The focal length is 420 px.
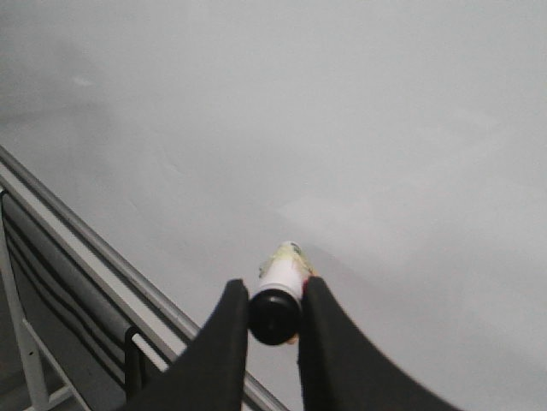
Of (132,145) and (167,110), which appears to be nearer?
(167,110)

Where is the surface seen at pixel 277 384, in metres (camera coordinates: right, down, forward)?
(0.000, 0.146, 0.329)

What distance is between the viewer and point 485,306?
0.196 meters

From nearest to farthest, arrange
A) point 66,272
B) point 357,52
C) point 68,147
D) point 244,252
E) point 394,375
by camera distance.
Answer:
point 394,375 < point 357,52 < point 244,252 < point 68,147 < point 66,272

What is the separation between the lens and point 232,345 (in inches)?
3.15

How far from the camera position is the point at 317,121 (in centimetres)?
22.8

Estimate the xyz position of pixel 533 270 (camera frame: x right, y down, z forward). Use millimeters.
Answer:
(108, 31, 178)

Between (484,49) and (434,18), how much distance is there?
24 millimetres

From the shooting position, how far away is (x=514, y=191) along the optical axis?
17.5cm

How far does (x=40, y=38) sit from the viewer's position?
0.423m

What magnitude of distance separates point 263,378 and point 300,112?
0.725ft

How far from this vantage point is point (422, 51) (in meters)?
0.182

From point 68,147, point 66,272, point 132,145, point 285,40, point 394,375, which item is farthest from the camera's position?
point 66,272

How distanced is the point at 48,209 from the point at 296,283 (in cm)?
56.3

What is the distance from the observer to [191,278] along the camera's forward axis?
36.5cm

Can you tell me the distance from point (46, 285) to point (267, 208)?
523 mm

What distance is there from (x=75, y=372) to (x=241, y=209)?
0.584 meters

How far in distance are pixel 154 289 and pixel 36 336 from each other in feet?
1.891

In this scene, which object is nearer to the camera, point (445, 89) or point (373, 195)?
point (445, 89)

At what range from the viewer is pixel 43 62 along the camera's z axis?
43.5cm

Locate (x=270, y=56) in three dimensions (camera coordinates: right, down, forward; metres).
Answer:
(-0.004, -0.079, 0.237)

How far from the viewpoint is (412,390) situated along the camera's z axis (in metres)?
0.065

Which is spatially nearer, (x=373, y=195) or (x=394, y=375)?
(x=394, y=375)
